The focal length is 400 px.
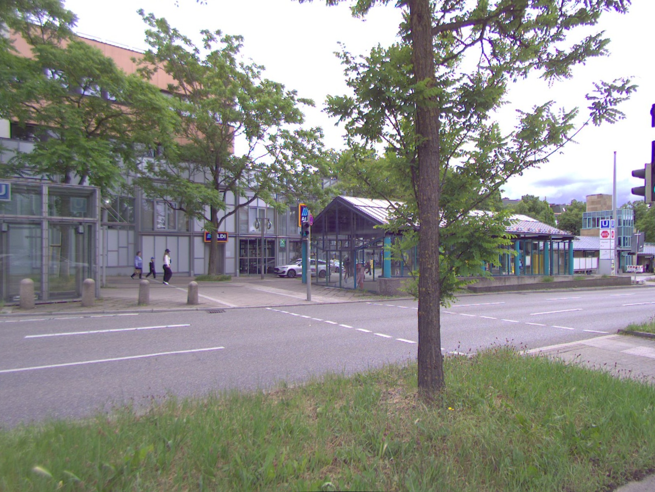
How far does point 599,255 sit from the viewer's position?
30.7 meters

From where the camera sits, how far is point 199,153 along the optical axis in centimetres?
2295

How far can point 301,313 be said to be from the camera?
11.3m

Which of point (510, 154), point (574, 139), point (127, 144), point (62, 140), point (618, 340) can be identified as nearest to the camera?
point (574, 139)

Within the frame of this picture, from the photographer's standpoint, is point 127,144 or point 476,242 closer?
point 476,242

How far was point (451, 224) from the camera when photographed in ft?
11.7

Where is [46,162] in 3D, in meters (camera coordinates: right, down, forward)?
(-9.90, -2.82, 14.68)

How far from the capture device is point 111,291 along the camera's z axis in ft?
49.6

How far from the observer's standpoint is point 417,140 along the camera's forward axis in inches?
126

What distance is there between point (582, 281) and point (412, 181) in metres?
27.6

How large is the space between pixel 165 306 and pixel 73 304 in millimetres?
2547

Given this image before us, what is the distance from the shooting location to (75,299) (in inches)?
499

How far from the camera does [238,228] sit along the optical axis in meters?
31.1

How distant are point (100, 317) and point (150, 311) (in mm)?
1473

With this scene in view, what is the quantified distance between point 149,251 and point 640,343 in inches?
1063

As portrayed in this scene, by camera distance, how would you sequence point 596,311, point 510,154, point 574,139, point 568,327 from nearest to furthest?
point 574,139, point 510,154, point 568,327, point 596,311

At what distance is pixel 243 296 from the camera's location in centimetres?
1521

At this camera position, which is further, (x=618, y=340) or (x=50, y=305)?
(x=50, y=305)

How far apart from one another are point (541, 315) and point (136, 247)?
80.5 feet

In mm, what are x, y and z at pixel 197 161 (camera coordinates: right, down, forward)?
(-7485, -4663, 23608)

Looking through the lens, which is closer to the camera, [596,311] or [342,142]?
[342,142]

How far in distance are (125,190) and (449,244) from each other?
2526 centimetres

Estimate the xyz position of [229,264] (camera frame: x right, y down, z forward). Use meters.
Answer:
(-7.34, 1.34, 30.54)
